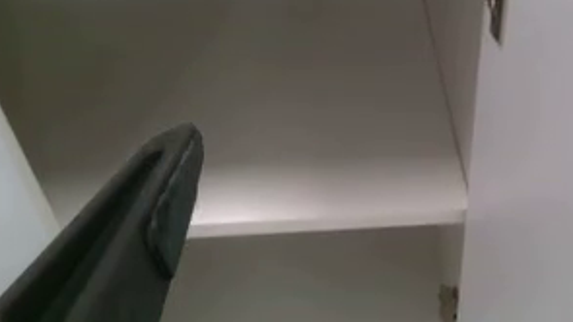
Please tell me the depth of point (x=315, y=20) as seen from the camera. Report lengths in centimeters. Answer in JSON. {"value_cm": 81.8}
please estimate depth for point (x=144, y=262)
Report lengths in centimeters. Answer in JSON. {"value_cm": 10.3}
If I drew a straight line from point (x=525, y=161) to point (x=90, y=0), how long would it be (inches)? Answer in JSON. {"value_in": 27.4}
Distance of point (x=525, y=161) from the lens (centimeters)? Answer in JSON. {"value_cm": 38.0}
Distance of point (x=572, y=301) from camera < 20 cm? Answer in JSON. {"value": false}
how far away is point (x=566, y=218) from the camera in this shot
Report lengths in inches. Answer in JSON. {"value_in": 12.9}
